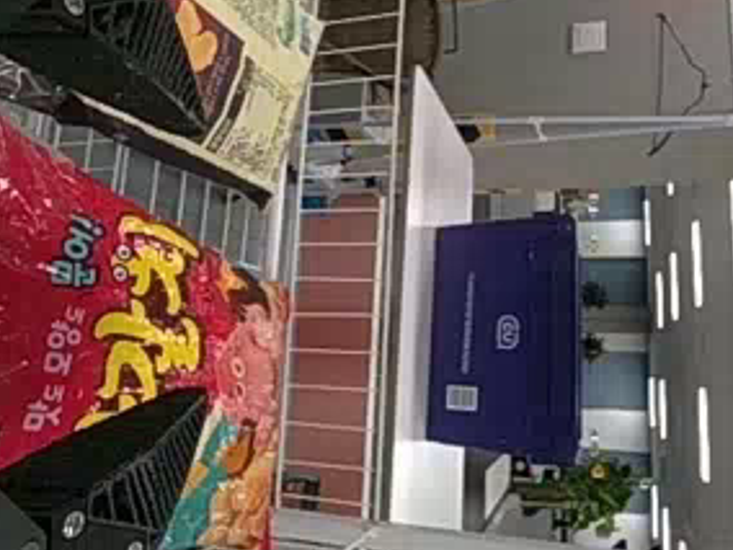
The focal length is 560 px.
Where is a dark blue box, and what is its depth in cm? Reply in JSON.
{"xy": [507, 305], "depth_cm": 124.1}
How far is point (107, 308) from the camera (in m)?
0.215
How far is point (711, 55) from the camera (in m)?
2.000
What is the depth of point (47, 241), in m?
0.197
